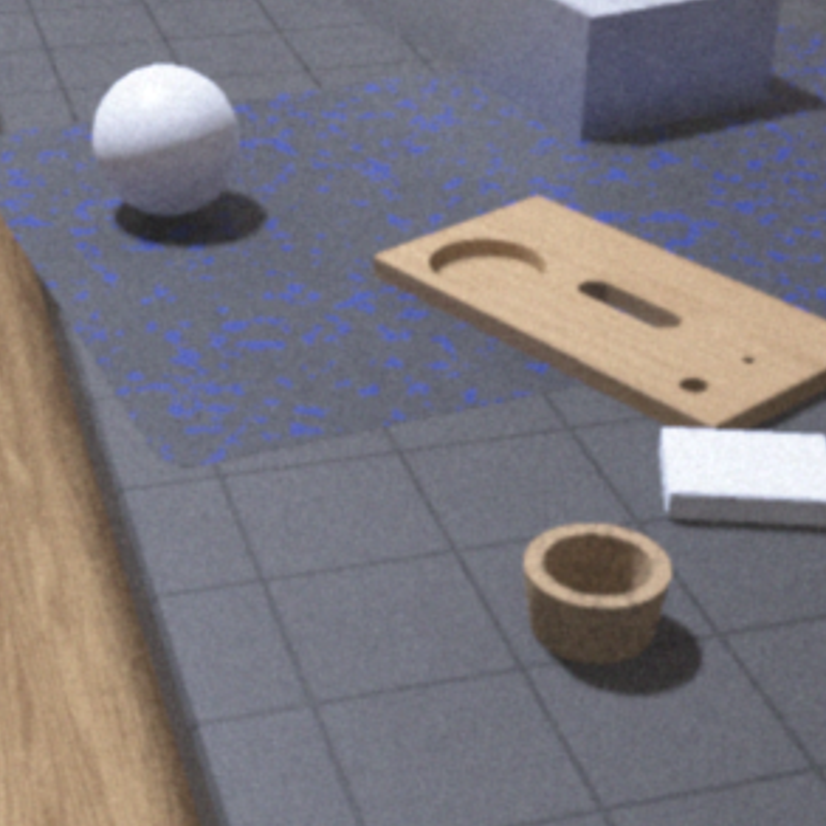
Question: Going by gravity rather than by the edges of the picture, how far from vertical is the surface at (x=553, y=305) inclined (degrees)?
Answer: about 90°

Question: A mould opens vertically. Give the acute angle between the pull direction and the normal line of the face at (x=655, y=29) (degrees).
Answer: about 90°

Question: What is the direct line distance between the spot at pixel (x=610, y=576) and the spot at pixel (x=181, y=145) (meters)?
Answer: about 0.28 meters

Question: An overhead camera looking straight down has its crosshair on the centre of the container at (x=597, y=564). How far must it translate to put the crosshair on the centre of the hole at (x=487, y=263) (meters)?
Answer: about 0.21 meters

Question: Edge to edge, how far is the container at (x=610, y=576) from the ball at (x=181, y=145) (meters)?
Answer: about 0.26 meters

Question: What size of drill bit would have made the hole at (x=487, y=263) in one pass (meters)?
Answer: about 0.04 meters

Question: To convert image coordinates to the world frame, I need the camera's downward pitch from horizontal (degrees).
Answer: about 30°

